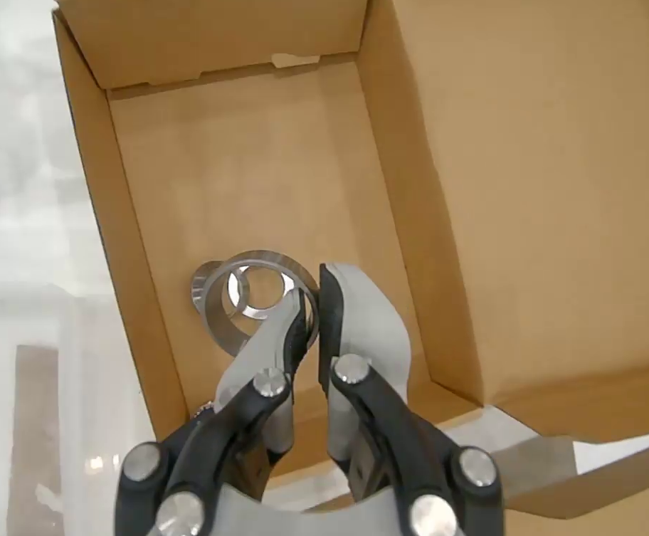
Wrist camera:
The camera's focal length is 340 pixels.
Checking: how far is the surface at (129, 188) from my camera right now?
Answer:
About 25.3 cm
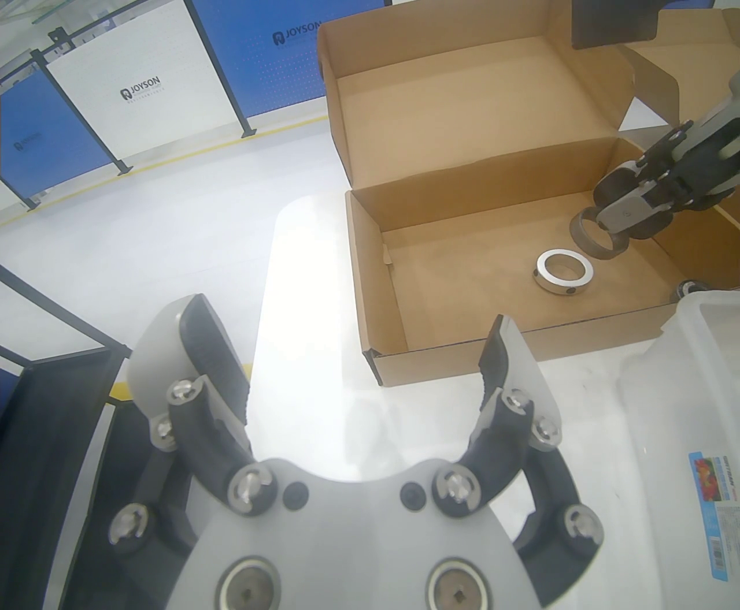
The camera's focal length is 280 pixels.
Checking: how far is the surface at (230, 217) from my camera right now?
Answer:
About 184.8 cm
